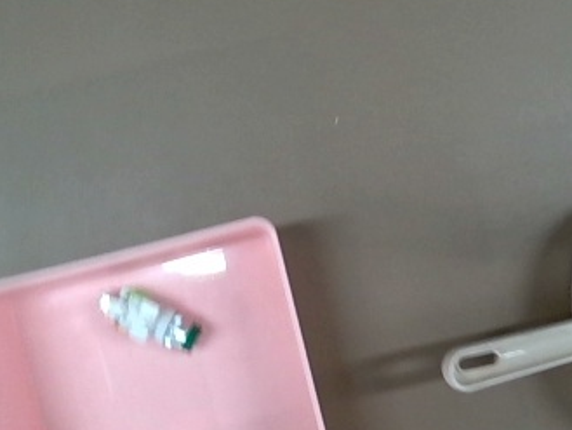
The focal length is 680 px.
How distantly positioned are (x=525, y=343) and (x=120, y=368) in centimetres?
32.5

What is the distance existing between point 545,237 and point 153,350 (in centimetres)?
34.2

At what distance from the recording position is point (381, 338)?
1.835ft

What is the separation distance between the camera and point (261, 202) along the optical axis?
0.565 metres

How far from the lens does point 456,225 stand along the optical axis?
1.835 ft

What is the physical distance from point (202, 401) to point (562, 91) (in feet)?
1.311

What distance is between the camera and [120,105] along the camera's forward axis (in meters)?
0.571

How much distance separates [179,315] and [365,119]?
0.222 m

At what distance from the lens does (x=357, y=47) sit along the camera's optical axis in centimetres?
56.5

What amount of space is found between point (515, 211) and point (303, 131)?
191mm

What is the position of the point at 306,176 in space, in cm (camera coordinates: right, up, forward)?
(1.8, 3.1, 56.4)

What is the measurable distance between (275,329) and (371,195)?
13.7cm

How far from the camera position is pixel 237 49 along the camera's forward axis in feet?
1.865

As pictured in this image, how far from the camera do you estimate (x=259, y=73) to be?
1.861ft

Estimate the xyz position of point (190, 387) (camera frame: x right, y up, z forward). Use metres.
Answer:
(-0.078, -0.142, 0.559)

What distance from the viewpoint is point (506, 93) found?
0.560m

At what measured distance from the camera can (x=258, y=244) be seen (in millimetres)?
559

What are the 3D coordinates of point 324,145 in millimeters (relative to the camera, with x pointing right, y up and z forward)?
(33, 57, 564)
